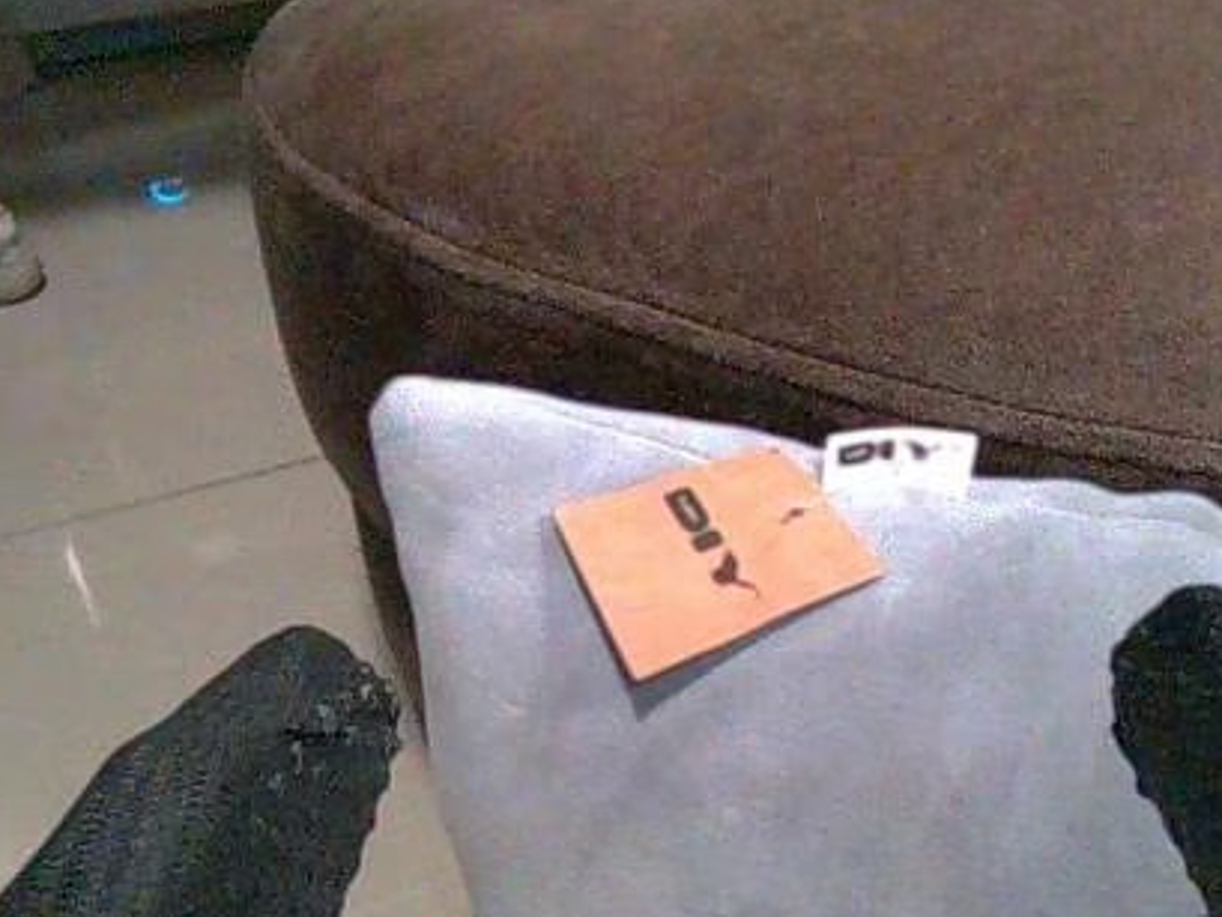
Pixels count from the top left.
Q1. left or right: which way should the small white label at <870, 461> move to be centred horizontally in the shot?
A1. left

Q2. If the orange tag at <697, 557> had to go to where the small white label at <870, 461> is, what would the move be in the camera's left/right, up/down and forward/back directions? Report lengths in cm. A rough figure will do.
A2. 4 right; 2 up; 1 forward

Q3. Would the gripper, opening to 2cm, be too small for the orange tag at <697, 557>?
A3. yes

